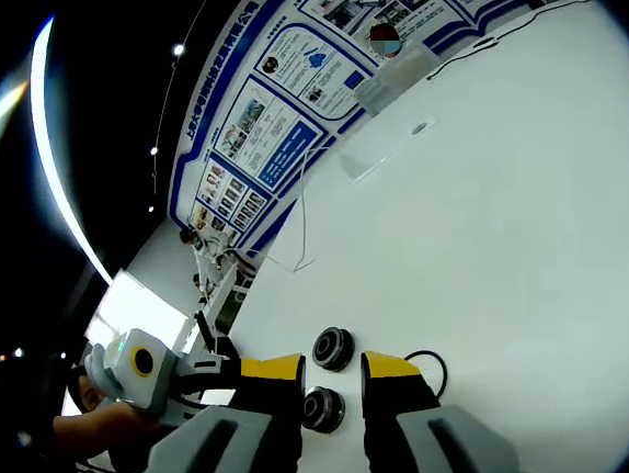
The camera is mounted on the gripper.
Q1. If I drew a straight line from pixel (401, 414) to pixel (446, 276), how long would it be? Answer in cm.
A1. ~12.9 cm

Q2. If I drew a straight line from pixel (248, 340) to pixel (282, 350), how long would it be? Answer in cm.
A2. ~19.6 cm

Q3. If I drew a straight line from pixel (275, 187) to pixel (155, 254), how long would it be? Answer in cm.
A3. ~279.7 cm

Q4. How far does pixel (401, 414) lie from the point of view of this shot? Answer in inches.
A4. Roughly 2.3 in from the viewpoint.

